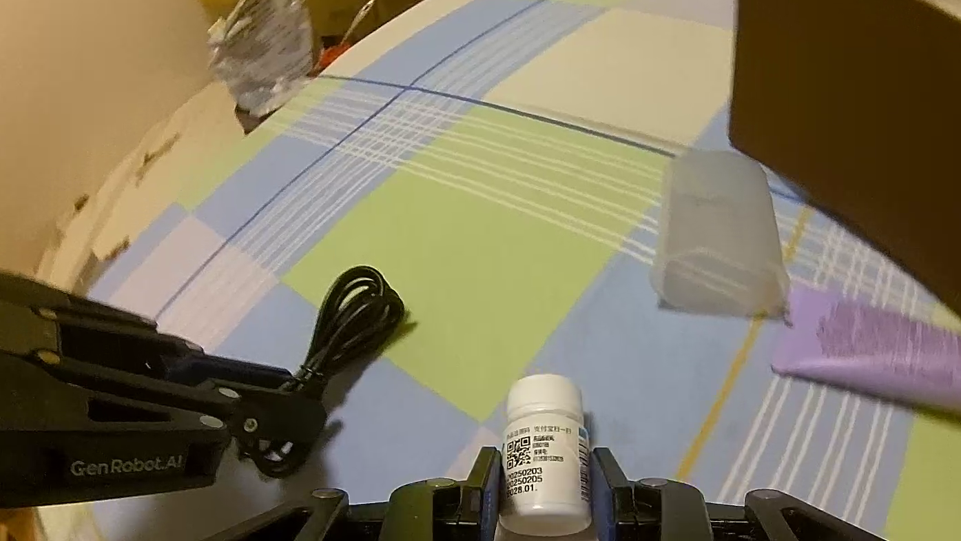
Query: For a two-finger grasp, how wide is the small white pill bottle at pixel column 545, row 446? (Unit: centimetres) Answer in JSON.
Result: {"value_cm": 2.3}
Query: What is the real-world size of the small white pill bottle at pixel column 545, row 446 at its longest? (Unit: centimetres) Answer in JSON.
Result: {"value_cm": 4.6}
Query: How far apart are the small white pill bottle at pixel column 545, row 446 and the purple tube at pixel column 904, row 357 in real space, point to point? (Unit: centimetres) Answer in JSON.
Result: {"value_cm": 13.4}
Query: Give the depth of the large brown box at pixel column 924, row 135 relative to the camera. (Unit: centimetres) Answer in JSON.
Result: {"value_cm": 14.7}
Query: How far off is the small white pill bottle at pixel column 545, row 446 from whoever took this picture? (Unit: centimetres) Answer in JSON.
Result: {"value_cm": 13.4}
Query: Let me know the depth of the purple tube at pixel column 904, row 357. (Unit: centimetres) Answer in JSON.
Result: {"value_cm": 15.6}
